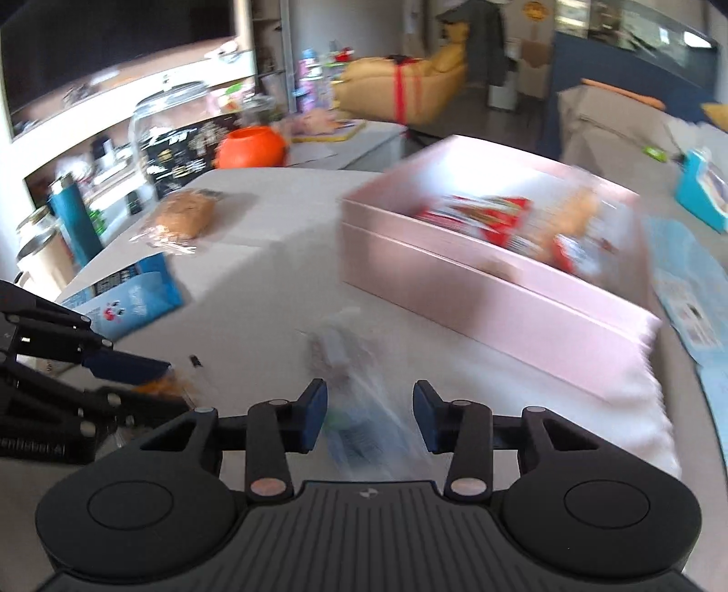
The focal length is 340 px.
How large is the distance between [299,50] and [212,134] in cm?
281.6

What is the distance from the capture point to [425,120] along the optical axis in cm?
166.6

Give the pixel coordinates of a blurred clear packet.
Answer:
(360, 428)

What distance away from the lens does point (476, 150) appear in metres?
0.304

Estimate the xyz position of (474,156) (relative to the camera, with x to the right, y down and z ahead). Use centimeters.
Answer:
(10.7, -15.4, 30.8)

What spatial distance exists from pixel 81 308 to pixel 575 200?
0.418 metres

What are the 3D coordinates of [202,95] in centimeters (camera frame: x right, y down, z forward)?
(-42.3, -53.9, 65.9)

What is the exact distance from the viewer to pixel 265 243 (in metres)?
0.290

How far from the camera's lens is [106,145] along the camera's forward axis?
1405 mm

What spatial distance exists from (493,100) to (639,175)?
3.254m

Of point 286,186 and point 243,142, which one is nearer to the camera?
point 286,186

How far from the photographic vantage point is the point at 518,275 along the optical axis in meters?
0.160

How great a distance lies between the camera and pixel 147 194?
27.34 inches

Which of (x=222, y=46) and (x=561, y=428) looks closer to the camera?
(x=561, y=428)

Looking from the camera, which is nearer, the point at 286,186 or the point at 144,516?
the point at 144,516

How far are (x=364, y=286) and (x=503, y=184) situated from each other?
0.621ft

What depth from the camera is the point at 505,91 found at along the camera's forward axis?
9.756 ft

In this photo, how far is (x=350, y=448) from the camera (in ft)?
0.510
